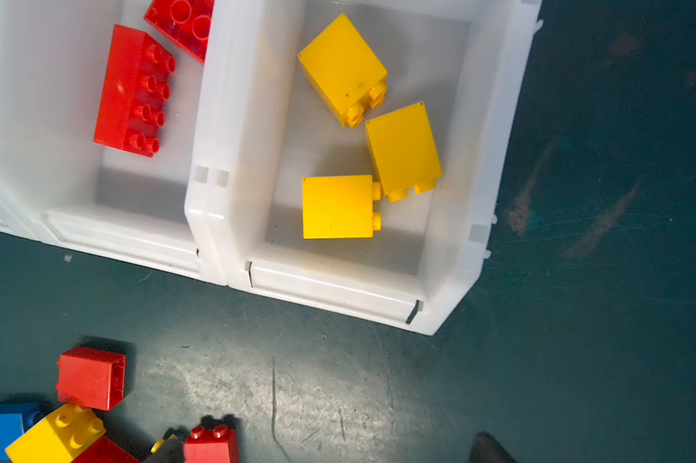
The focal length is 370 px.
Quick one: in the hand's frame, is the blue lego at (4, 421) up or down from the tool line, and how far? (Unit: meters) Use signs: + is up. -0.125
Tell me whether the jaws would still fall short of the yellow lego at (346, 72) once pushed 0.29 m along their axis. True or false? false
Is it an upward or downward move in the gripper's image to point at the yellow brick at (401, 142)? up
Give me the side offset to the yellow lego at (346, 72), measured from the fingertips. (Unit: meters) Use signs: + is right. 0.018
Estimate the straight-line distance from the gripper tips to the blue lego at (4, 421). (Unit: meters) 0.277
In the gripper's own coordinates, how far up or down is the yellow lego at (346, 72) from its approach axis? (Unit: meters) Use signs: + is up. 0.081
